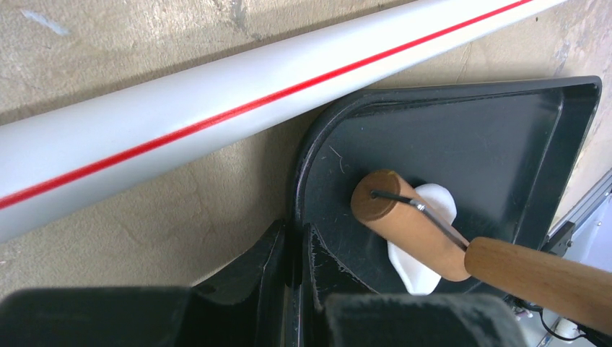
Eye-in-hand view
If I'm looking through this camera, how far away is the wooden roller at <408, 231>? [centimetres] approximately 15.8 cm
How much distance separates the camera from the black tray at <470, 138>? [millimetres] approximately 216 mm
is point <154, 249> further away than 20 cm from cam no
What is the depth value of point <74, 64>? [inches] approximately 3.4 in
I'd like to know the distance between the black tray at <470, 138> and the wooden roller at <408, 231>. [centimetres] approximately 10.2 cm
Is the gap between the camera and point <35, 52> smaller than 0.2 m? yes
